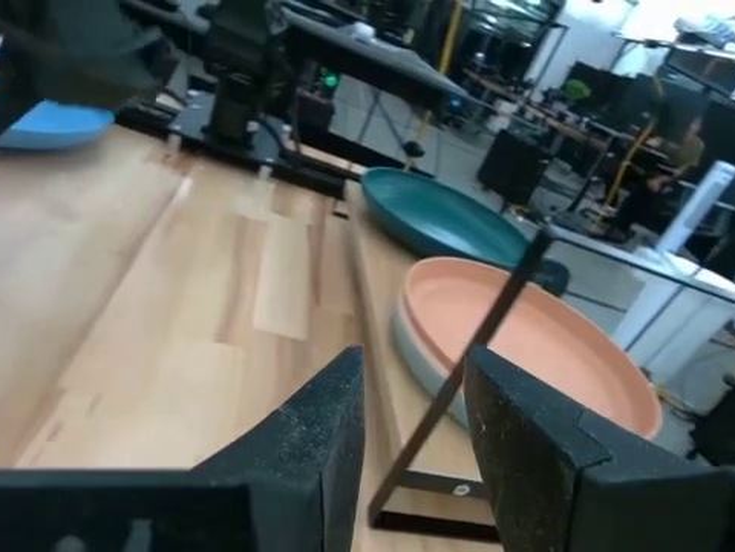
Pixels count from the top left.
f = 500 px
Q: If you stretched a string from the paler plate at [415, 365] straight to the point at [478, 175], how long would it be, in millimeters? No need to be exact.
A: ~3407 mm
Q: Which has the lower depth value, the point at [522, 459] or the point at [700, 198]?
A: the point at [522, 459]
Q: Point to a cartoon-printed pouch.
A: not in the image
